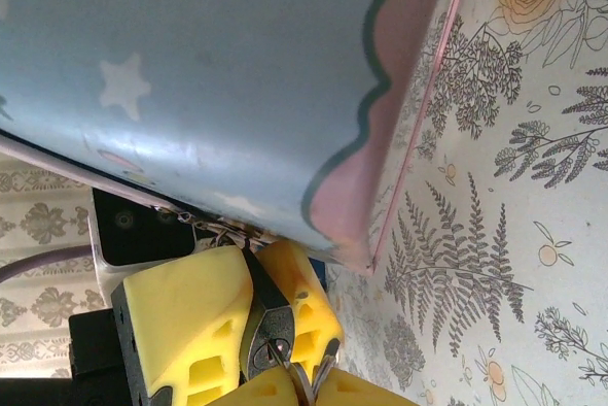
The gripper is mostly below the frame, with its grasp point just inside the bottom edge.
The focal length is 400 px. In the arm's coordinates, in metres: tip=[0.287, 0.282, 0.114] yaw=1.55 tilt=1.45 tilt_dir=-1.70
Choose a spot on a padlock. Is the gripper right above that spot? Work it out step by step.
Padlock: at (267, 331)
Spot straight below the gripper: right of the picture
Offset right in the picture ≈ -0.016 m
Offset up in the picture ≈ 0.007 m
Picture right, in the arm's axes = (cos(yaw), sin(yaw)) = (cos(1.55), sin(1.55)) = (0.021, 1.000)
Picture up, in the arm's axes = (-sin(yaw), cos(yaw)) = (-1.000, 0.021)
Move = offset right * picture right + offset up * picture up = -0.016 * (0.021, 1.000) + 0.007 * (-1.000, 0.021) = (-0.007, -0.016) m
New position = tip + move = (0.287, 0.282) + (-0.007, -0.016) = (0.280, 0.266) m
Distance to move = sqrt((-0.007)^2 + (-0.016)^2) = 0.017 m
Lined up (within 0.02 m)? 0.017 < 0.02, so yes
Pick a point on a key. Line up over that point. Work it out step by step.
Key: at (297, 378)
Spot straight below the gripper: right of the picture
Offset right in the picture ≈ 0.008 m (measured in the arm's xy plane; from this camera angle, the point appears left of the landing spot)
Offset up in the picture ≈ 0.009 m
Picture right, in the arm's axes = (cos(yaw), sin(yaw)) = (cos(1.55), sin(1.55)) = (0.021, 1.000)
Picture up, in the arm's axes = (-sin(yaw), cos(yaw)) = (-1.000, 0.021)
Move = offset right * picture right + offset up * picture up = 0.008 * (0.021, 1.000) + 0.009 * (-1.000, 0.021) = (-0.009, 0.008) m
New position = tip + move = (0.287, 0.282) + (-0.009, 0.008) = (0.278, 0.290) m
Distance to move = sqrt((-0.009)^2 + 0.008^2) = 0.012 m
Lined up before moving (within 0.02 m)? 0.012 < 0.02, so yes
